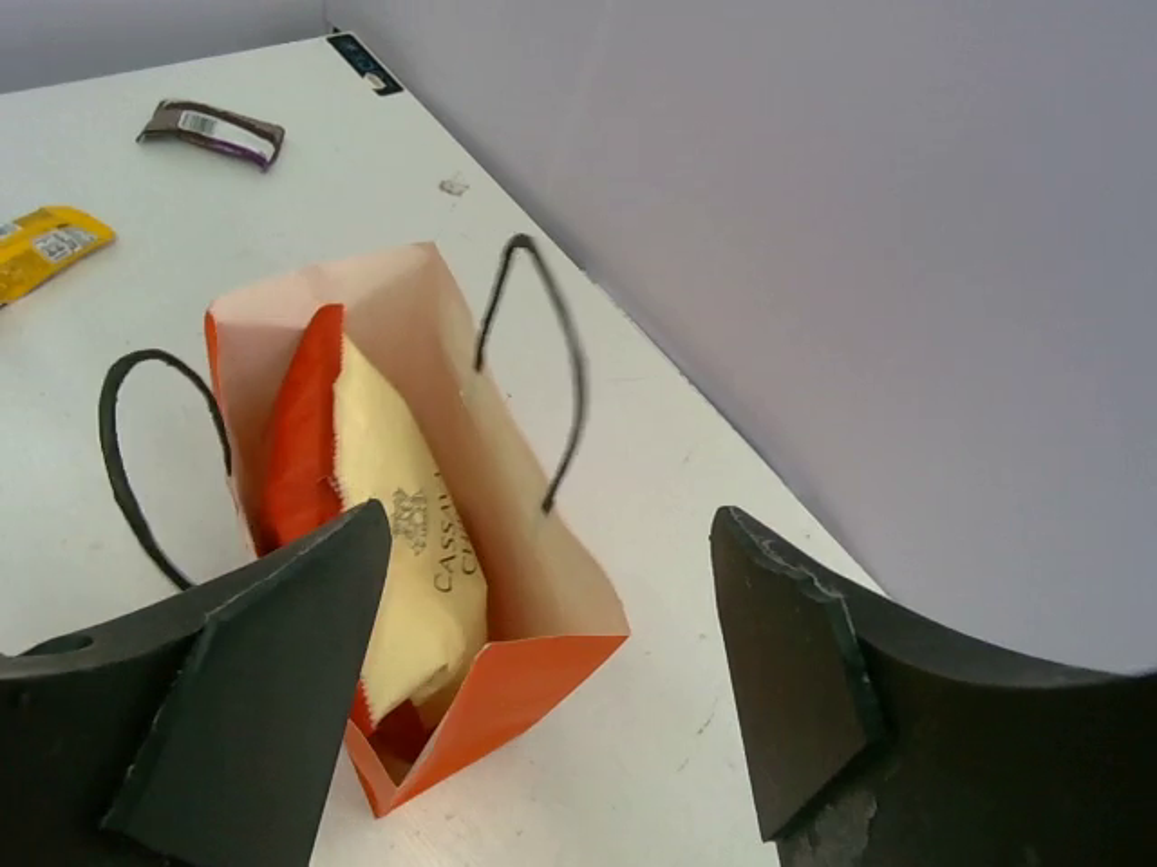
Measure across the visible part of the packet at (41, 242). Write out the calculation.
True span ≈ 5.3 cm
Edges: (26, 217), (59, 271)
Apparent span = √((59 - 26)² + (271 - 217)²) = 63 px
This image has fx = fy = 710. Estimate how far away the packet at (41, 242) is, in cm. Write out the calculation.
Distance from the camera = focal length · true span / apparent span = 710 · 5.3 / 63 = 59.7 cm
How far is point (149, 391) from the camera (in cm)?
54.3
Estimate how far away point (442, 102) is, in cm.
79.9
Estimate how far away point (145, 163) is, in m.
0.65
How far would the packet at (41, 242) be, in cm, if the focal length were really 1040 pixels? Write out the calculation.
Distance from the camera = focal length · true span / apparent span = 1040 · 5.3 / 63 = 87.5 cm
